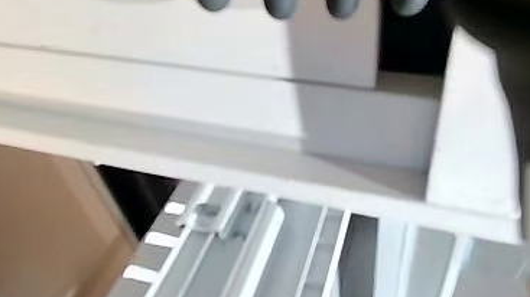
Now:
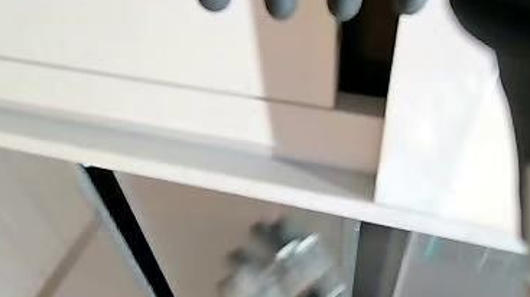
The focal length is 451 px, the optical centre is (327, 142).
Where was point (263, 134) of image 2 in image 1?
[293, 126]
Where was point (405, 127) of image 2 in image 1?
[468, 108]
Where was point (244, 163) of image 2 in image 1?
[271, 160]
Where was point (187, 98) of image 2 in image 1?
[206, 85]
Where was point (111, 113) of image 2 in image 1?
[125, 105]
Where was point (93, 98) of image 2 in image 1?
[104, 88]
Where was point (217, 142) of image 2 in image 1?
[240, 135]
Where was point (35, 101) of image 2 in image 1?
[44, 94]
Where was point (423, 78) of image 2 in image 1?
hidden
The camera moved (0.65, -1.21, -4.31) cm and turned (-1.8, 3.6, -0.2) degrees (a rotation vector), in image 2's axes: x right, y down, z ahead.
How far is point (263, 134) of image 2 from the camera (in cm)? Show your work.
Same point in image 1: (293, 126)
Lens distortion: small
With the camera's turn undone = (293, 126) rotated by (1.8, -3.6, 0.2) degrees = (264, 111)
Shift in y = 111 − 134 = -23 px
Pixels from centre = 111 − 142 = -31 px
Depth = (focal length × move down − pixels from centre × move ahead) ÷ shift = (451 × (-1.21) − (-31) × (-4.31)) ÷ (-23) = (-545.71 − 133.61) ÷ (-23) = -679.32 ÷ (-23) = 29.5 cm
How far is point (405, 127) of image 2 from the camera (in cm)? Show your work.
Same point in image 1: (468, 108)
Lens distortion: small
With the camera's turn undone = (468, 108) rotated by (1.8, -3.6, 0.2) degrees = (438, 95)
Shift in x = 438 − 405 = 33 px
Pixels from centre = 438 − 327 = 111 px
Depth = (focal length × move right − pixels from centre × move ahead) ÷ shift = (451 × 0.65 − 111 × (-4.31)) ÷ 33 = (293.15 − (-478.41)) ÷ 33 = 771.56 ÷ 33 = 23.4 cm
